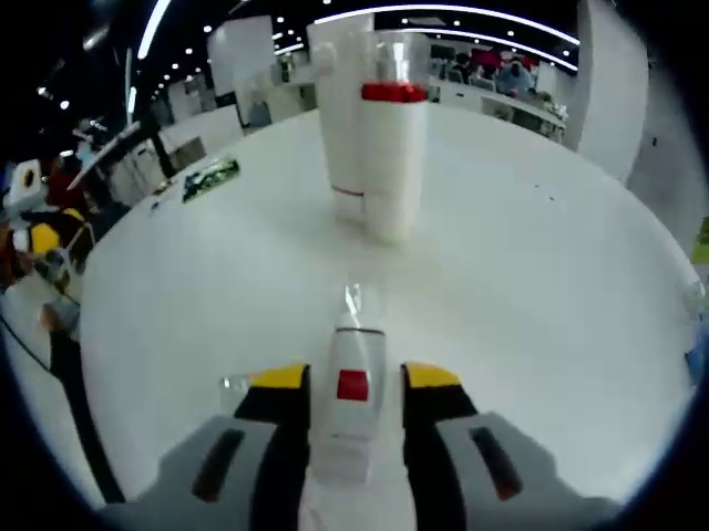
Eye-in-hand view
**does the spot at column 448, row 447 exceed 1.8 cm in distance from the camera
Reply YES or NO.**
YES

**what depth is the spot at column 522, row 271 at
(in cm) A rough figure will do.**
23

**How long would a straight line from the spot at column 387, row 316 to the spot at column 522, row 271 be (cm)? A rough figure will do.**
18

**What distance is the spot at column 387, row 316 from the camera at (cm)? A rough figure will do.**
20

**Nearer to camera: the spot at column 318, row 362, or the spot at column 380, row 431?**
spot at column 380, row 431

